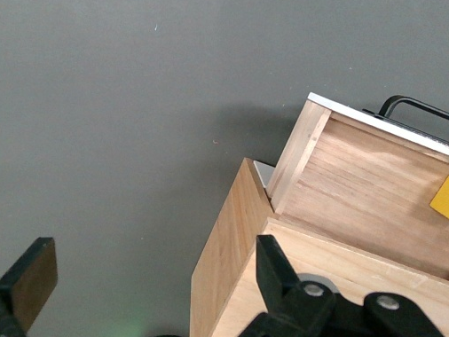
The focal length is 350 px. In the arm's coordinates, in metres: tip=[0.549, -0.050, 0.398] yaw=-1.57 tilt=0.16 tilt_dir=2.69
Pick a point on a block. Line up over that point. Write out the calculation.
Block: at (445, 202)
Going straight down, the gripper lands at: (191, 108)
Gap right in the picture ~ 0.319 m
Gap up in the picture ~ -0.093 m
Picture right, in the arm's axes = (cos(yaw), sin(yaw)) = (cos(-1.57), sin(-1.57)) = (0.001, -1.000)
Picture up, in the arm's axes = (-sin(yaw), cos(yaw)) = (1.000, 0.001)
Move = gap right * picture right + gap up * picture up = 0.319 * (0.001, -1.000) + (-0.093) * (1.000, 0.001) = (-0.093, -0.319) m
Goal = tip + move = (0.549, -0.050) + (-0.093, -0.319) = (0.456, -0.369) m
Distance to move = sqrt((-0.093)**2 + (-0.319)**2) = 0.332 m
Already lined up (within 0.02 m)? 0.332 >= 0.02, so no
